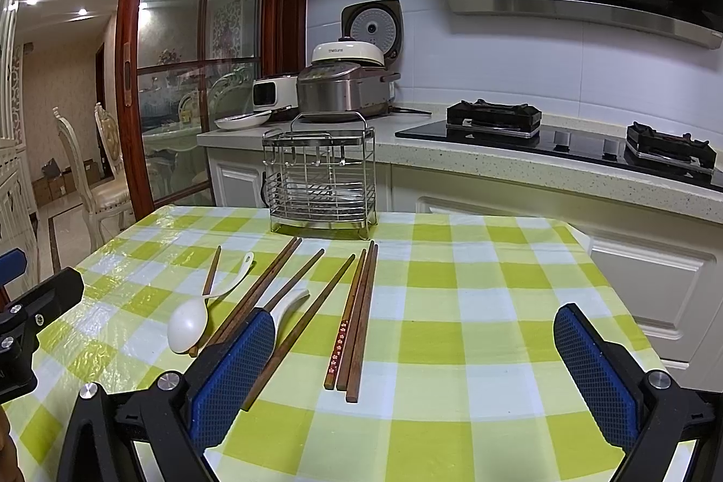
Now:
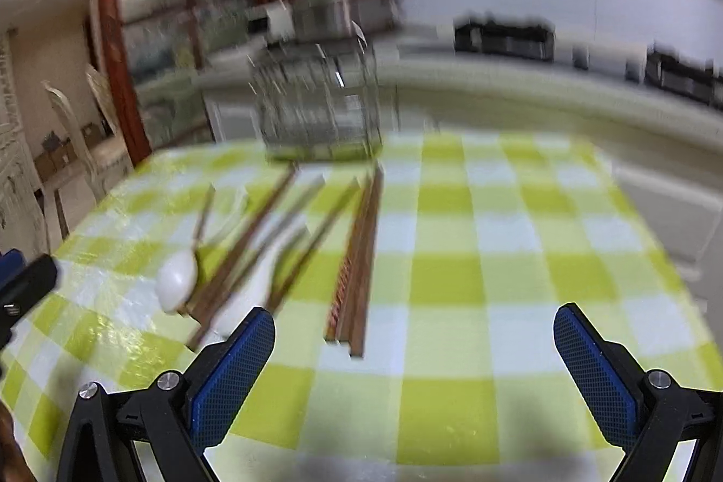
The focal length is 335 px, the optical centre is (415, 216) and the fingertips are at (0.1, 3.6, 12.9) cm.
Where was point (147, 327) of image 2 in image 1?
[155, 362]
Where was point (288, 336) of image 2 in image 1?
[290, 382]
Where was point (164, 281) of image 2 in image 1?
[175, 324]
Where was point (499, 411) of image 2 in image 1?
[475, 449]
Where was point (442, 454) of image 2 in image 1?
out of view
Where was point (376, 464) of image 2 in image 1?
out of view
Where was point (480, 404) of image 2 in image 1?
[459, 443]
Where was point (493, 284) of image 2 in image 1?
[473, 348]
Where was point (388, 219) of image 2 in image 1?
[381, 289]
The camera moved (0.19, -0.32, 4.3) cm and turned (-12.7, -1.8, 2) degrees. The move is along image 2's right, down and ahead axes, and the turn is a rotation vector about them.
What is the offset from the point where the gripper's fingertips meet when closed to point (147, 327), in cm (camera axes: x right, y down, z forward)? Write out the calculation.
Same point in image 1: (155, 362)
Lens distortion: too large to triangulate
Depth ≈ 20.9 cm
Right of the camera ≈ -23.3 cm
Down from the camera ≈ 9.6 cm
Offset = (right, down, depth) − fingertips = (-23.3, 9.6, 20.9) − (0.1, 3.6, 12.9) = (-23.4, 6.0, 8.0) cm
If I closed now, would that point be between the fingertips? no
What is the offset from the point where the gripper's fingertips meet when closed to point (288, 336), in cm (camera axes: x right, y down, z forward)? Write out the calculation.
Same point in image 1: (290, 382)
Lens distortion: too large to triangulate
Depth ≈ 21.5 cm
Right of the camera ≈ -9.1 cm
Down from the camera ≈ 8.5 cm
Offset = (right, down, depth) − fingertips = (-9.1, 8.5, 21.5) − (0.1, 3.6, 12.9) = (-9.2, 4.9, 8.6) cm
If I closed now, would that point be between the fingertips? no
